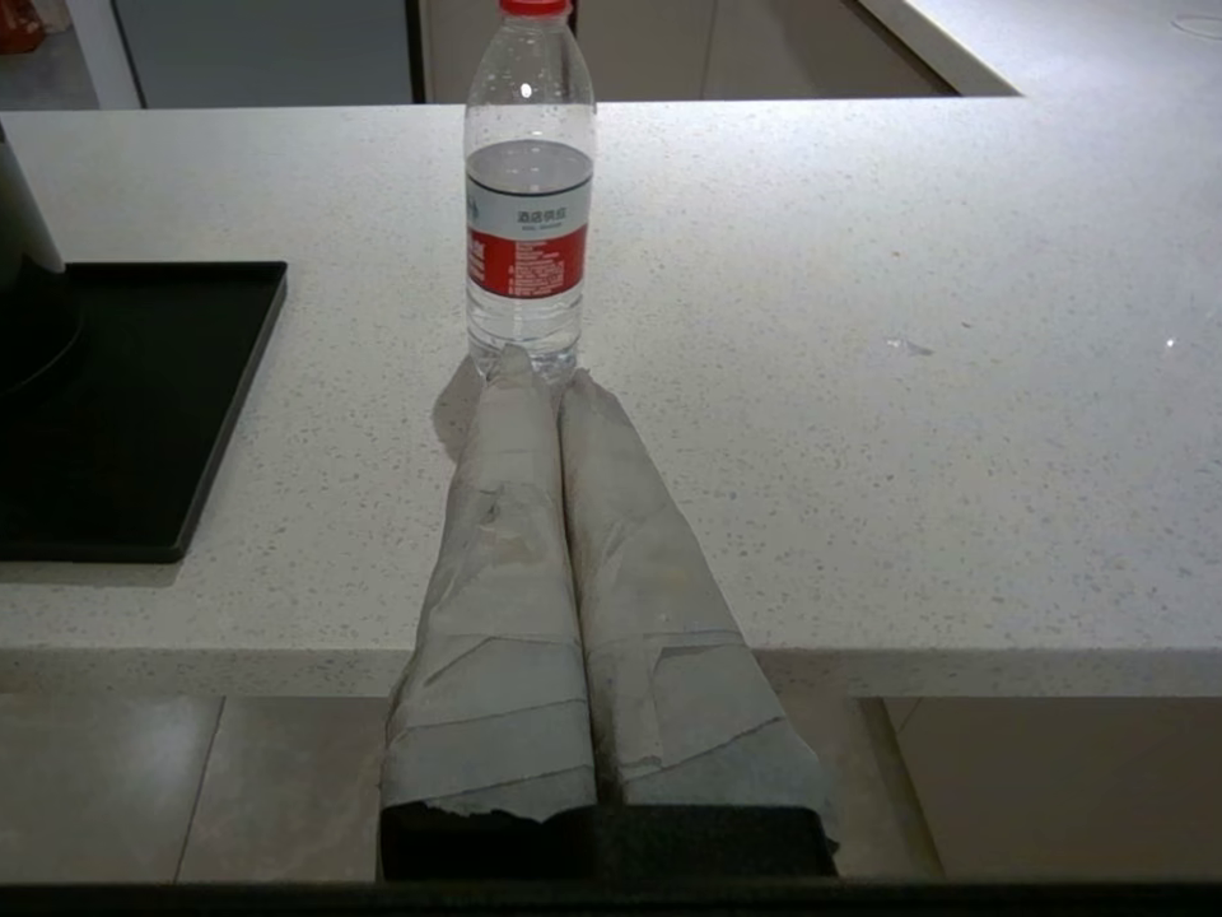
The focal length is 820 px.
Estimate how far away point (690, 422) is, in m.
0.444
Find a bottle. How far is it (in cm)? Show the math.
Location: (527, 119)
Edge pixels: (467, 190), (591, 190)
Apparent size = 591 - 467 = 124 px
Physical size: about 6.0 cm
Depth = focal length * physical size / apparent size = 820 * 6.0 / 124 = 39.7 cm
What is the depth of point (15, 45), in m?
3.295
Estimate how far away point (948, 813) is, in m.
1.020
